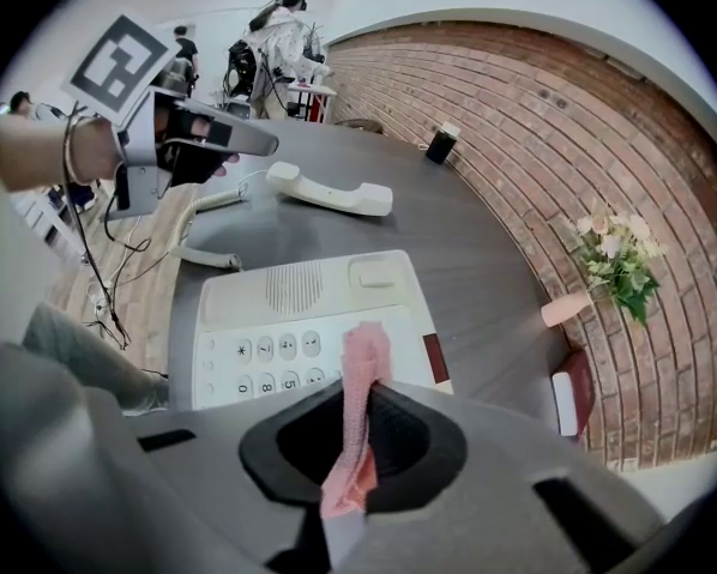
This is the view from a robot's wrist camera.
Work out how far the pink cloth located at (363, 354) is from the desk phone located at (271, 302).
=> My estimate is 9.6 centimetres.
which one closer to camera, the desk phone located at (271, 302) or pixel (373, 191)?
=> The desk phone located at (271, 302).
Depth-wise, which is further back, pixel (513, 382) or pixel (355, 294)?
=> I'd go with pixel (513, 382).
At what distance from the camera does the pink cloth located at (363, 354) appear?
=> The depth is 9.6 centimetres.
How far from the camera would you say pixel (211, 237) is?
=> Looks like 19.9 centimetres.
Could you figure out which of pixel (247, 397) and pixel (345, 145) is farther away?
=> Pixel (345, 145).
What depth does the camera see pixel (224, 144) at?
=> Pixel (224, 144) sits about 10.6 centimetres away.
